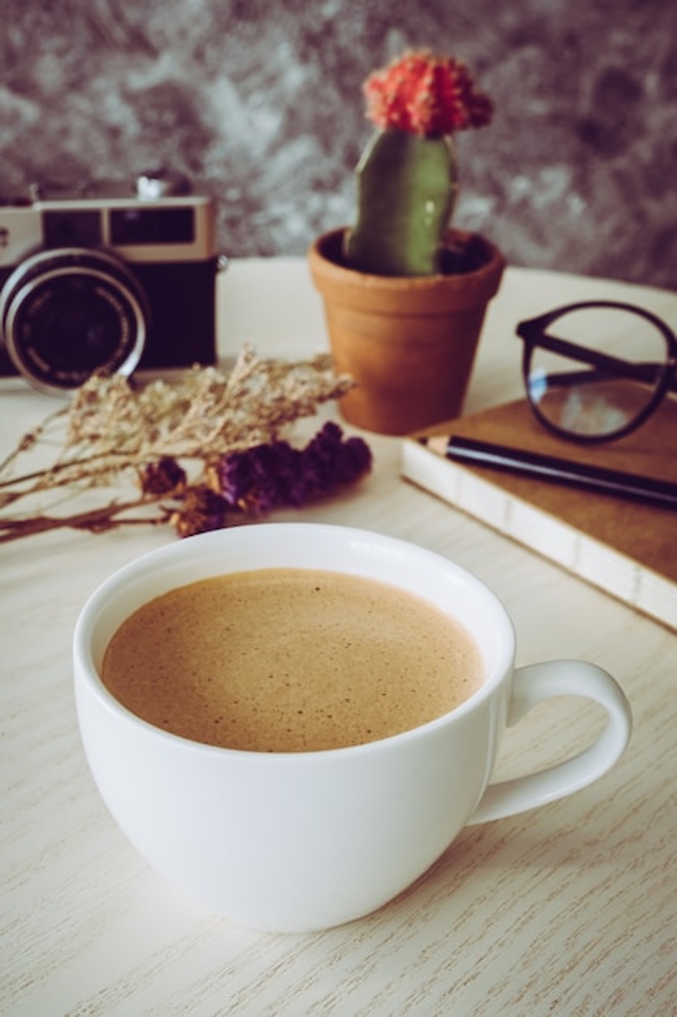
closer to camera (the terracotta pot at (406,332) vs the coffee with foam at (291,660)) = the coffee with foam
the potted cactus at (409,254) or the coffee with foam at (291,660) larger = the potted cactus
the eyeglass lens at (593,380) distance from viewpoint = 62 centimetres
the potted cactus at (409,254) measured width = 7 centimetres
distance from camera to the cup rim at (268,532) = 42 centimetres
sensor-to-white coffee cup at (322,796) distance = 36 centimetres
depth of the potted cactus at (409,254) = 60 centimetres
